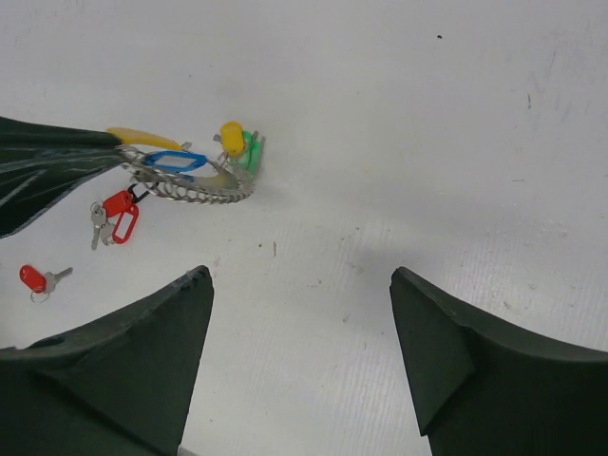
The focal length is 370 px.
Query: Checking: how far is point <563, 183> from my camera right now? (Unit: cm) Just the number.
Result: 30.4
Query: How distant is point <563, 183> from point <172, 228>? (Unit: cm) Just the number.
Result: 38.1
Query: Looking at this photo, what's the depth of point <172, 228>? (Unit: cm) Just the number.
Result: 41.2
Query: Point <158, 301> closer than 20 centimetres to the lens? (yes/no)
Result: Yes
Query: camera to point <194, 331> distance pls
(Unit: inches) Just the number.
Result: 5.1
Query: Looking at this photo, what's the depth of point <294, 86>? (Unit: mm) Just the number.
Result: 379
